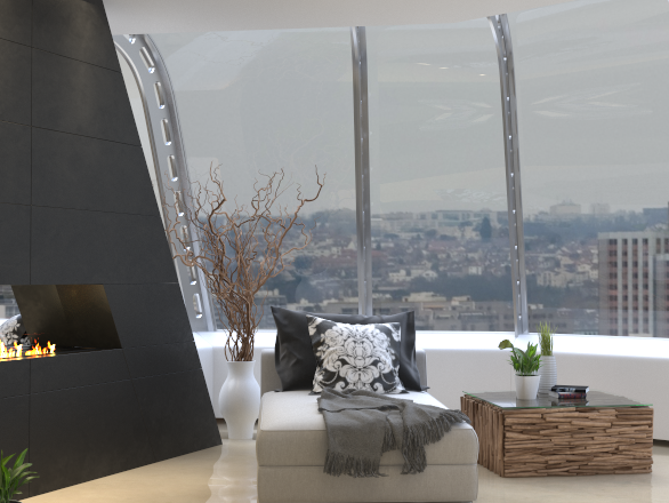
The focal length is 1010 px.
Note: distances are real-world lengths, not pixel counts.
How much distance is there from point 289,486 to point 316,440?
0.27 meters

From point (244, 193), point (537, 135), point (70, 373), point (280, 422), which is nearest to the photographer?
point (280, 422)

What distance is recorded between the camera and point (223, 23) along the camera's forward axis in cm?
680

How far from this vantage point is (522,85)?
7.84 metres

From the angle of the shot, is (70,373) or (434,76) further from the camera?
(434,76)

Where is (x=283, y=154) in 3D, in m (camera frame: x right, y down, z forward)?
(-0.42, -0.79, 8.27)

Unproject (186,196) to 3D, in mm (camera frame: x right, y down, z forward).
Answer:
(-1233, -462, 8437)

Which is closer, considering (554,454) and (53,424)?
(53,424)

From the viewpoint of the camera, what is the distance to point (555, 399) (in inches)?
254

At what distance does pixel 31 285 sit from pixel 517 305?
12.8ft

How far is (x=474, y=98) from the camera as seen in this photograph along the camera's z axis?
7.98 m

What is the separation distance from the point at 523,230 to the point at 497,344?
0.95m

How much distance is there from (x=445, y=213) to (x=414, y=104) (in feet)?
3.01

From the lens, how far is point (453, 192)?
8.20 metres

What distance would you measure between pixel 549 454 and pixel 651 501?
2.54 ft

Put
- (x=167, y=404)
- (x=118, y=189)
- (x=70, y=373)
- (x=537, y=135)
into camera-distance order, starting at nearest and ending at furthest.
(x=70, y=373)
(x=118, y=189)
(x=167, y=404)
(x=537, y=135)

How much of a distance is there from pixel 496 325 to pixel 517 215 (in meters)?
0.96

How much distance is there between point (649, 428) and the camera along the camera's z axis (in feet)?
20.4

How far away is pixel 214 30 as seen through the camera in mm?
6986

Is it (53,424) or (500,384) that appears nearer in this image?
(53,424)

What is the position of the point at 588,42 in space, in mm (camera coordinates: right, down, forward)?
(1846, -1514, 7373)

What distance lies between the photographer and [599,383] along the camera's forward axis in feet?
24.4

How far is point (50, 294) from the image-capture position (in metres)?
6.22
